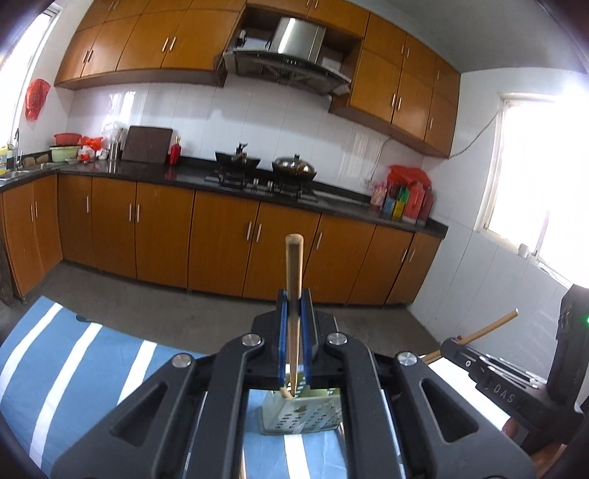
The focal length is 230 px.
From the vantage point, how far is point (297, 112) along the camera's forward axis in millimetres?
1619

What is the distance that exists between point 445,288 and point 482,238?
0.525 metres

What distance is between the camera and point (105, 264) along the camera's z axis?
1.176m

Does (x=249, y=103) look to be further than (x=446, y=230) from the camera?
No

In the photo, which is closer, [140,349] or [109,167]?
[140,349]

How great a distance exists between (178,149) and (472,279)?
8.087ft

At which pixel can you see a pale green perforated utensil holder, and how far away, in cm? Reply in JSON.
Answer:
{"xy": [302, 414], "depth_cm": 21.9}

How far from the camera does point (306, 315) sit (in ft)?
0.327

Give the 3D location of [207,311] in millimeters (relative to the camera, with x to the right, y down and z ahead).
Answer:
(-557, 453, 1332)

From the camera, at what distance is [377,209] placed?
185.8cm

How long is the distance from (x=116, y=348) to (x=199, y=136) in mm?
1663

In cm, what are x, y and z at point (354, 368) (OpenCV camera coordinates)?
(2.0, 4.2, 6.4)

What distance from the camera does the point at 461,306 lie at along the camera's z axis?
1366mm

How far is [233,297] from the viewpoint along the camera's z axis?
5.032ft

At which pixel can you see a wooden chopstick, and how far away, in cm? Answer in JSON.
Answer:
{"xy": [293, 279], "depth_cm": 10.6}

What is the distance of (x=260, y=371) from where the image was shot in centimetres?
6.8

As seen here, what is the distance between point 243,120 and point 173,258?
1.143 metres

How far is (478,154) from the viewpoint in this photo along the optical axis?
130.6 centimetres

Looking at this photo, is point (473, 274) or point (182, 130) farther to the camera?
point (182, 130)
